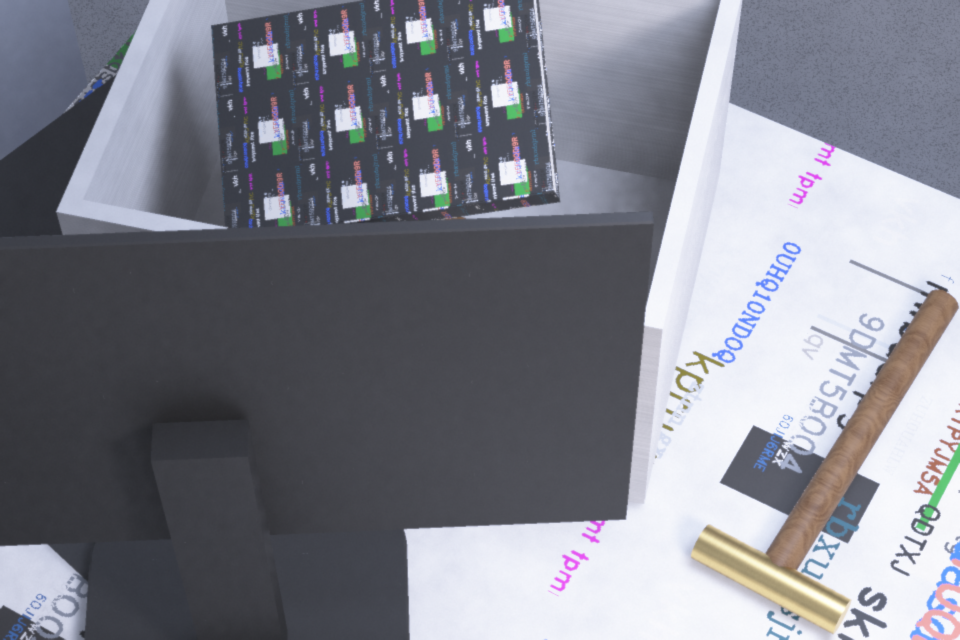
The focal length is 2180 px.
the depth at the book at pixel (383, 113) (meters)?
1.5 m
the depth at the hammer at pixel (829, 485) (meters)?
1.5 m
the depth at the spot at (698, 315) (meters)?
1.6 m
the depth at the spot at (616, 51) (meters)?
1.6 m
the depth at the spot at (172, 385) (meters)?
1.2 m
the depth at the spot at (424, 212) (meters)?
1.4 m
